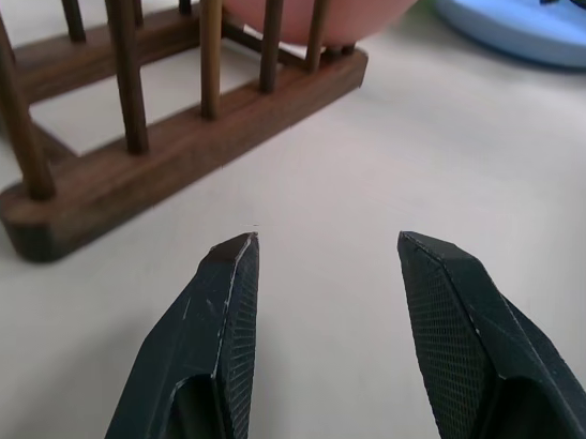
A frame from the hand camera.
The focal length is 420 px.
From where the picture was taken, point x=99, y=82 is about 231 mm away.
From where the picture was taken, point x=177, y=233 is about 167 mm away.
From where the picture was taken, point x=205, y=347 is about 65 mm away.
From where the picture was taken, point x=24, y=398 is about 114 mm away.
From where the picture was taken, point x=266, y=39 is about 190 mm away.
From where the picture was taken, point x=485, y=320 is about 67 mm away.
